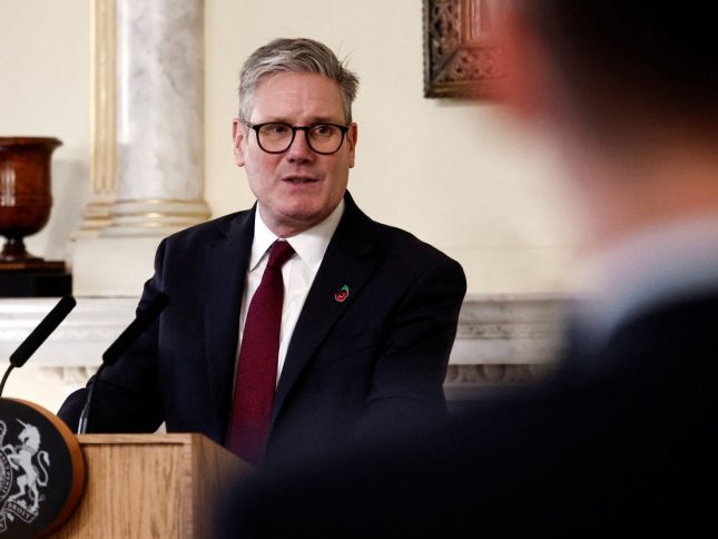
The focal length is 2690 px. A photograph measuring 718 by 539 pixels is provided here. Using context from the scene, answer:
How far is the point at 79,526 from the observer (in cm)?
342

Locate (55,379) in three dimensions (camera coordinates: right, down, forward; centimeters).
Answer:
(-125, 45, 1110)

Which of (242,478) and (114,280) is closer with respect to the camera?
(242,478)

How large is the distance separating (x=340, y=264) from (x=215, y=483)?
2186mm

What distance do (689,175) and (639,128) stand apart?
3cm

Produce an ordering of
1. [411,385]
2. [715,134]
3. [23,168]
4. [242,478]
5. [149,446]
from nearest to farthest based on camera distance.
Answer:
[715,134] < [242,478] < [149,446] < [411,385] < [23,168]

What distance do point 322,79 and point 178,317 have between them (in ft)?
1.98

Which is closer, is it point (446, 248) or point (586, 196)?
point (586, 196)

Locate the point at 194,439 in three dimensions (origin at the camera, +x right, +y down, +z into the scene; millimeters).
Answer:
(-207, 214, 3389)

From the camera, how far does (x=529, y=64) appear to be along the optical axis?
1.21 meters

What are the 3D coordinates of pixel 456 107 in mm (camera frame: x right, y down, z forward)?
(371, -614, 10195)

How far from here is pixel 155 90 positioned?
36.2 feet

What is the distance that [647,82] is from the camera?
120 cm

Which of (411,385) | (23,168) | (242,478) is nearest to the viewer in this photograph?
(242,478)

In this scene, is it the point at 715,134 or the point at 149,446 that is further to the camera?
the point at 149,446

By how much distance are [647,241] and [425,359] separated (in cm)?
429

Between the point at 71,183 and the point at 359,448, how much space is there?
10.2 meters

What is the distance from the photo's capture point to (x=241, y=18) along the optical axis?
1131 cm

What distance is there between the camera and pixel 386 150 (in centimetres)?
1103

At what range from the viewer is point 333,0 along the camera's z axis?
11.1m

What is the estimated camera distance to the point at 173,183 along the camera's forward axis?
11.1 m

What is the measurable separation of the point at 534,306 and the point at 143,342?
164 inches

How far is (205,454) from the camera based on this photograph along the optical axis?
3.43m
